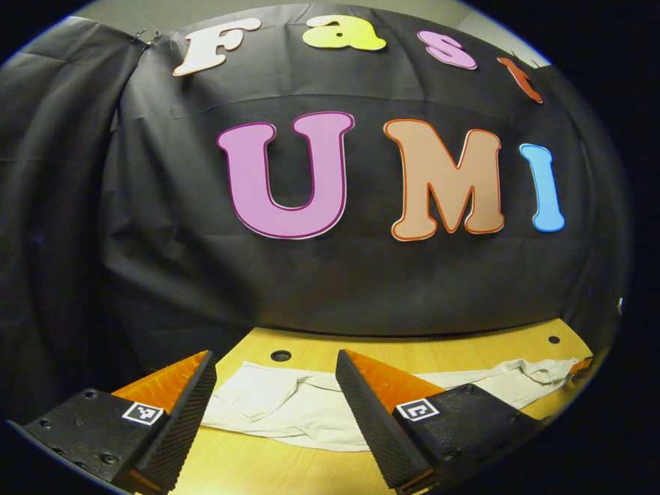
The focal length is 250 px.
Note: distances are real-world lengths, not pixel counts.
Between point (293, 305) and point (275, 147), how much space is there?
0.433 meters

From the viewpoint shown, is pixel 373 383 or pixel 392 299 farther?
pixel 392 299

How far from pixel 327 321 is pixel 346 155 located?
448 millimetres

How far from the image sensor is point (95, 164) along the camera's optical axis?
0.412m

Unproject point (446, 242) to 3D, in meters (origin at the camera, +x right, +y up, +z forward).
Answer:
(0.262, 0.012, 0.492)

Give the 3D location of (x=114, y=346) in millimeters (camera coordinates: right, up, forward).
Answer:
(-680, -385, 484)

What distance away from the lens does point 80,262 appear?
39.5 cm

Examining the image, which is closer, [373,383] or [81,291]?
[373,383]

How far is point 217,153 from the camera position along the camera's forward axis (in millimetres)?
497

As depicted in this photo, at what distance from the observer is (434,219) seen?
480 millimetres

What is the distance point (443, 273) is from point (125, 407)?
573mm

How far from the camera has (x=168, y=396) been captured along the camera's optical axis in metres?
0.073

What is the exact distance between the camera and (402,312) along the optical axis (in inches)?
21.45

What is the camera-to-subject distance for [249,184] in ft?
1.662

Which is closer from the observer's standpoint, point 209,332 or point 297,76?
point 297,76

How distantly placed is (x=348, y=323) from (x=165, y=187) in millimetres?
635

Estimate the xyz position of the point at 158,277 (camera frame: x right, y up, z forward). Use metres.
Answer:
(-0.477, -0.101, 0.547)

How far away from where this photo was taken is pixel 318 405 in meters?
0.327

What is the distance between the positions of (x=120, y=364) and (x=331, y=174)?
945 millimetres

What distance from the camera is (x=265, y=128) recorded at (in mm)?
468

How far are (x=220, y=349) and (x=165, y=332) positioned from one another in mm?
188
